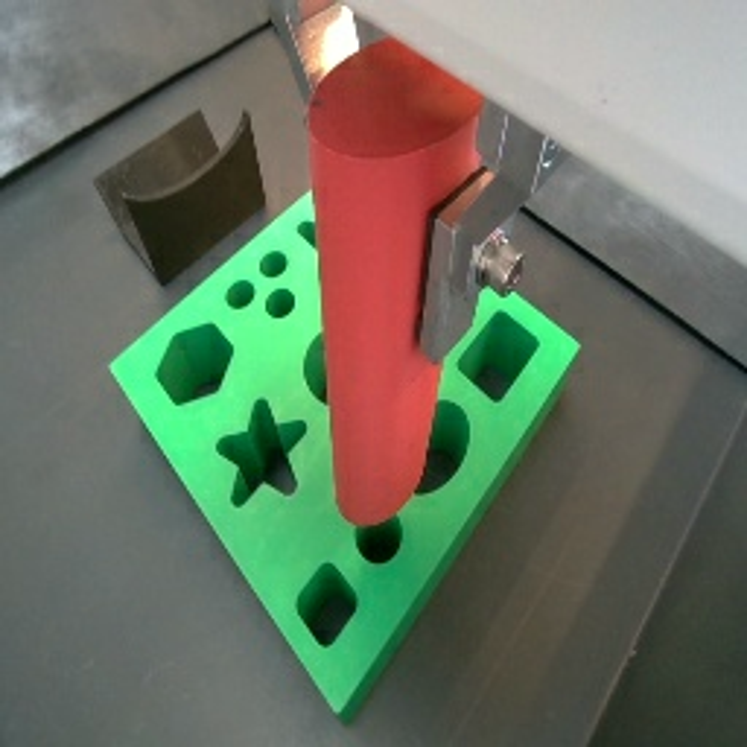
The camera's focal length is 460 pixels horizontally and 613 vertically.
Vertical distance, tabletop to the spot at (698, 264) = 27 mm
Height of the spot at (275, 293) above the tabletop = 48 mm
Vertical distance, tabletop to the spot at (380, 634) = 49 mm
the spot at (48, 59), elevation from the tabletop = 53 mm
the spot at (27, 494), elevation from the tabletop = 0 mm
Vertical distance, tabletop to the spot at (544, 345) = 49 mm
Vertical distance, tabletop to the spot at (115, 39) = 46 mm
